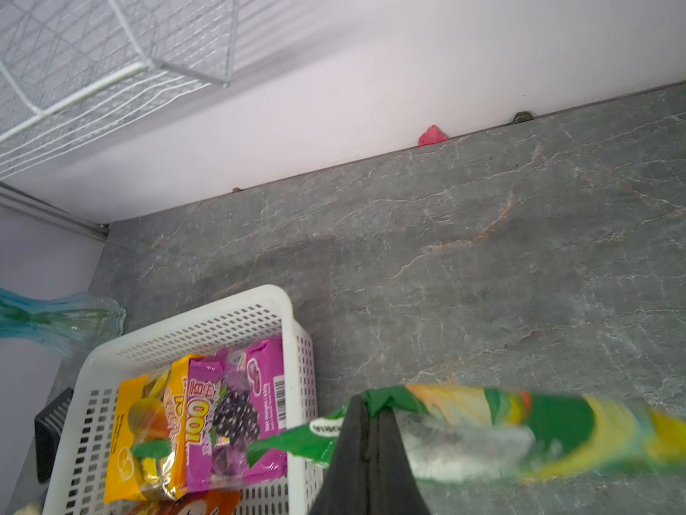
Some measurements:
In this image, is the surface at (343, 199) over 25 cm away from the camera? yes
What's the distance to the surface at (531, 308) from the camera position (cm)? 29.0 cm
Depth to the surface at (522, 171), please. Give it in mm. 339 mm
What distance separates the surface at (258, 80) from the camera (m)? 0.360 m
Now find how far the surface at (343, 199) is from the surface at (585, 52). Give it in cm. 32.4 cm
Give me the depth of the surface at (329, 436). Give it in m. 0.098 m
